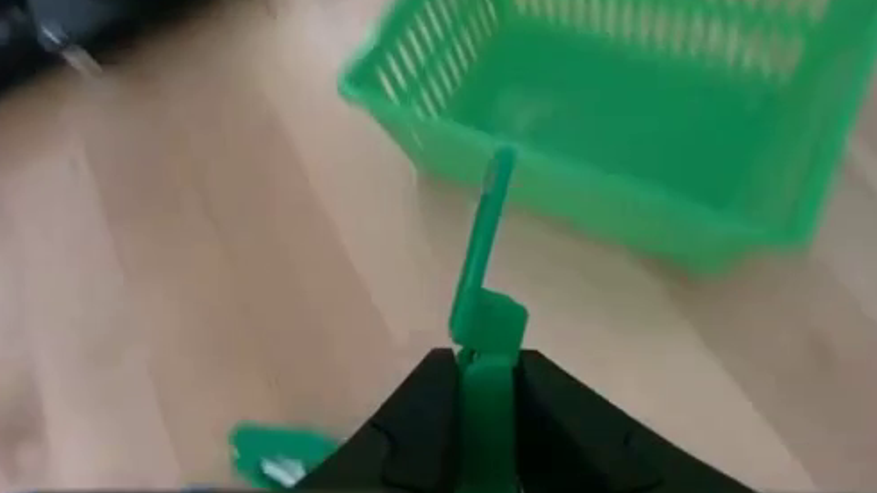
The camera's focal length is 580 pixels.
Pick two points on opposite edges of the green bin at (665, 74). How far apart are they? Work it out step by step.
Real size: about 14.3 cm
Edges: (372, 115), (854, 115)
Size in the image = 854 - 372 = 482 px
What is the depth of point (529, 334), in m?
0.211
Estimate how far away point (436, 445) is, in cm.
6.9
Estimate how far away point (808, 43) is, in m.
0.206
